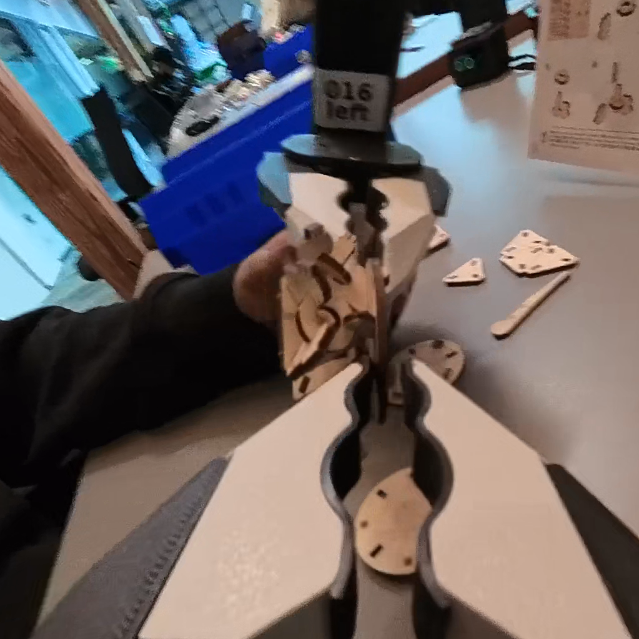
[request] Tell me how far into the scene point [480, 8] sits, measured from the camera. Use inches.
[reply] 28.7 in
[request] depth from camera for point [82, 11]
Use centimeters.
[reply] 603.4 cm
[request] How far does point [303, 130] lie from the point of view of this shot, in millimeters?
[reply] 565 mm
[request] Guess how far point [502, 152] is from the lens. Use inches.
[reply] 19.3 in
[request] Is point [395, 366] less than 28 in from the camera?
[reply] Yes
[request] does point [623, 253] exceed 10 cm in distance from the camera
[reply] Yes
